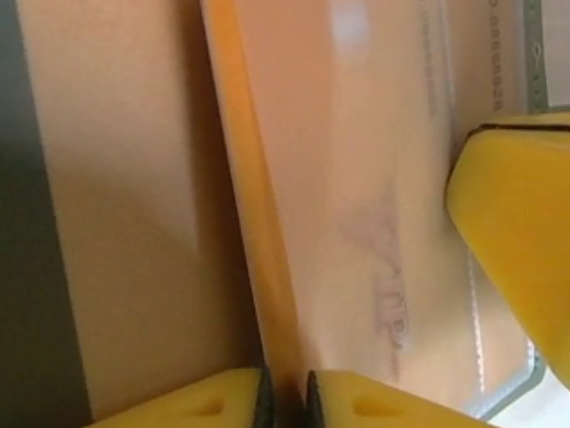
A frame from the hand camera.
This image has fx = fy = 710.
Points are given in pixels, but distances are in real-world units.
est. distance point column 533, row 187 to point column 250, row 355 - 1.9 in.
viewer distance to point column 151, row 62 - 3.1 in.
distance from camera to the tan plastic credit card near column 338, row 175 - 3.9 in.
point column 22, row 294 z distance from camera - 2.9 in.
d(the tan plastic credit card near column 338, row 175, point column 151, row 62) - 1.3 in.
Euclidean distance point column 324, row 175 to point column 38, row 410 - 1.8 in.
point column 529, row 387 to point column 22, row 294 straight line - 4.7 in.
closest to lens, point column 324, row 175 or point column 38, row 410 - Point column 38, row 410.
